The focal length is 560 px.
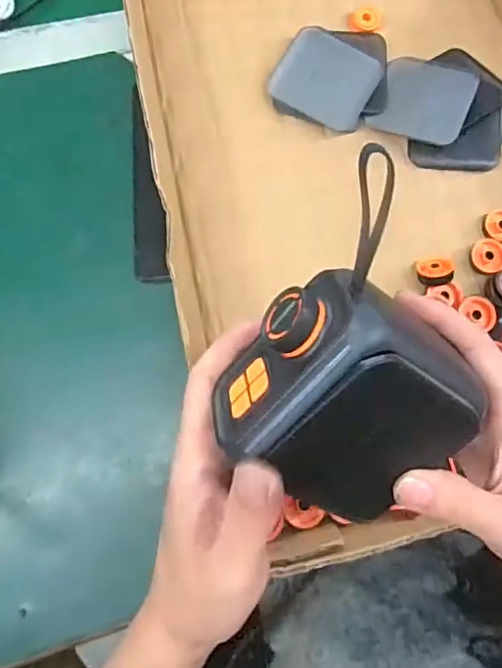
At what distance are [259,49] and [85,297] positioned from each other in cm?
23.3

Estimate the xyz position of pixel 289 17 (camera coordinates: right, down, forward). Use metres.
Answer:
(0.030, -0.264, 0.425)

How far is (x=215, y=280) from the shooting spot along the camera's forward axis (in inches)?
15.59

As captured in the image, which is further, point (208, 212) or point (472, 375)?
point (208, 212)

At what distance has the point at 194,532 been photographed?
0.807ft

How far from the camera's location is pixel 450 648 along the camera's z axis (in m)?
0.338

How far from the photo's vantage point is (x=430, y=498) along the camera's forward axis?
240mm

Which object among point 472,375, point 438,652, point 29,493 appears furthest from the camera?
point 29,493

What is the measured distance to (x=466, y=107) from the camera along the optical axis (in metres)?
0.383

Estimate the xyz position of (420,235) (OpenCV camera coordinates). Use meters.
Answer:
(0.128, -0.075, 0.403)

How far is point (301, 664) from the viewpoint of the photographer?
1.223 ft

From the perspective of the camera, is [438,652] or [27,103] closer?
[438,652]

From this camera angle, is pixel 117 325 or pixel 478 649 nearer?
pixel 478 649

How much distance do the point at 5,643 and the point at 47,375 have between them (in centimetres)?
15.4

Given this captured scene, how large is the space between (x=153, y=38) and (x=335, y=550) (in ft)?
1.240

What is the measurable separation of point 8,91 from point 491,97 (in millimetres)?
376

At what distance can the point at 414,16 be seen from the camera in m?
0.423

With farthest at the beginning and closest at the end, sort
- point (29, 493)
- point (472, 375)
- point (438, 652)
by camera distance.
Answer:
point (29, 493), point (438, 652), point (472, 375)

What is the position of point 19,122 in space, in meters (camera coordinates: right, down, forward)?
(-0.176, -0.165, 0.433)

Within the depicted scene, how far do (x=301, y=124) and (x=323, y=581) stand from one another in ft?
1.108

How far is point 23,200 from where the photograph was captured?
1.398ft

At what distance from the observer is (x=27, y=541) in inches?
15.61

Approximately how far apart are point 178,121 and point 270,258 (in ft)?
0.414
